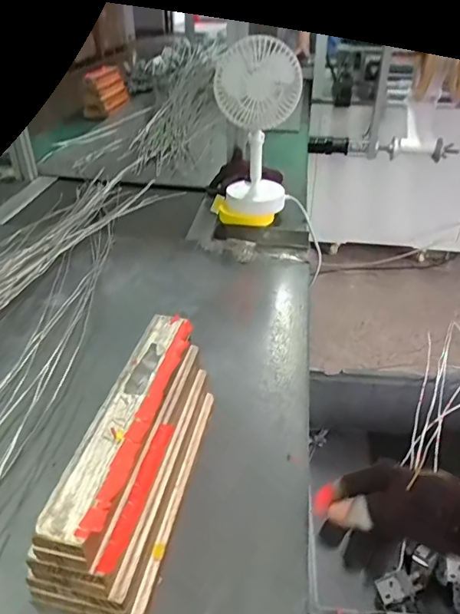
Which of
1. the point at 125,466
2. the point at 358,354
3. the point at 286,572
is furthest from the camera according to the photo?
the point at 358,354

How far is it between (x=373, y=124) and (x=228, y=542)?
77.98 inches

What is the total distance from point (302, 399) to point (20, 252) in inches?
19.52

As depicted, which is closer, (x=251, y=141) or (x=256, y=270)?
(x=256, y=270)

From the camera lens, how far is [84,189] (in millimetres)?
1115

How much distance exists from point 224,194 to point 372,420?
0.55m

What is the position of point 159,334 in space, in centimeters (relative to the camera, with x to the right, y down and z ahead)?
(-7.3, 2.8, 49.1)

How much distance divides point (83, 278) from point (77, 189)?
42.1cm

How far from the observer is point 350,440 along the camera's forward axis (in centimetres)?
86.0

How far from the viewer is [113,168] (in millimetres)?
1186

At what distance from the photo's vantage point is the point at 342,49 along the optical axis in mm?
2421

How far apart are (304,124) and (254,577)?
1767 millimetres

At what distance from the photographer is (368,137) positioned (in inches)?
79.19

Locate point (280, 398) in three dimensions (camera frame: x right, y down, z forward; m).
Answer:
(0.062, 0.112, 0.582)

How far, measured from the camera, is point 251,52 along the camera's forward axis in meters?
0.89

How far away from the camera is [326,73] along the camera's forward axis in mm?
2503

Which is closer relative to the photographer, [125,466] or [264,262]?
[125,466]

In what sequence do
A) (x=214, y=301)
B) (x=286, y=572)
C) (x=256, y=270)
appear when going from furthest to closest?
(x=256, y=270)
(x=214, y=301)
(x=286, y=572)

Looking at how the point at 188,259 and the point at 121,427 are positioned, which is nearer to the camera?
the point at 121,427

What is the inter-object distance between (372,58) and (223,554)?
96.48 inches

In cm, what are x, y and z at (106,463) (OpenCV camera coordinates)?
(-9.4, 11.9, 36.5)

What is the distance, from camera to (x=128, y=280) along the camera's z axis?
2.746ft

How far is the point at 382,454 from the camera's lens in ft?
2.81
